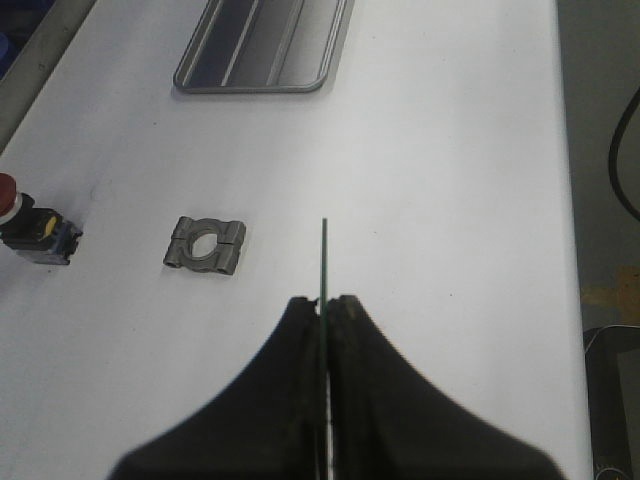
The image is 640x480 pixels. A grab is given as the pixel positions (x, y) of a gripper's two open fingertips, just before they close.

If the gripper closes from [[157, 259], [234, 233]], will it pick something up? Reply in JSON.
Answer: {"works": false, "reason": "finger_hits_object"}

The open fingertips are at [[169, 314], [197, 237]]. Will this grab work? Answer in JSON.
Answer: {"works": false, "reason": "finger_hits_object"}

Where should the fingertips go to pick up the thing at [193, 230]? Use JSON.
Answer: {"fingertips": [[193, 287], [220, 209]]}

